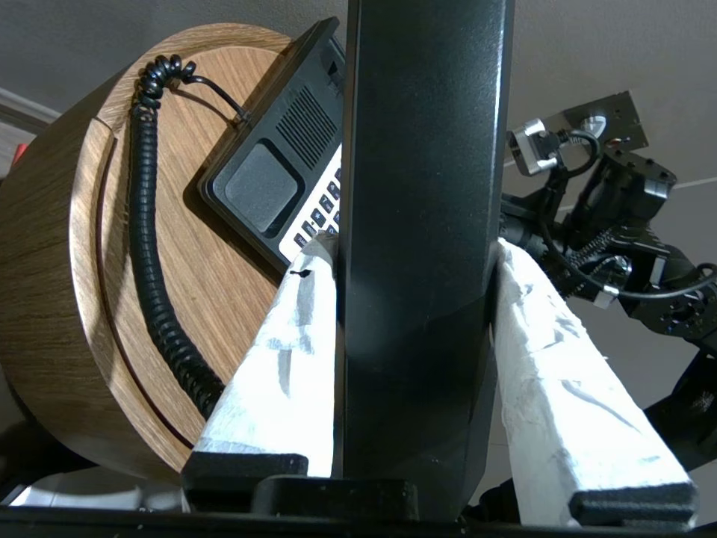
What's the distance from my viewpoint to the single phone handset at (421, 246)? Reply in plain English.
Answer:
From the lens, the single phone handset at (421, 246) is about 0.120 m away.
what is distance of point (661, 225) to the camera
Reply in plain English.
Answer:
Point (661, 225) has a depth from the camera of 0.912 m.
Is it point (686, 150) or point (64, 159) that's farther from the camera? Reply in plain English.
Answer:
Of point (686, 150) and point (64, 159), the one farther from the camera is point (686, 150).
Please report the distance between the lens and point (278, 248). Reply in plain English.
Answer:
The picture puts point (278, 248) at a depth of 0.376 m.
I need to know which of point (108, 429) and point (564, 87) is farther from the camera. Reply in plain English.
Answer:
In this photo, of point (108, 429) and point (564, 87), the more distant one is point (564, 87).
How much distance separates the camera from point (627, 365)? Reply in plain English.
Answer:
The depth of point (627, 365) is 0.902 m.
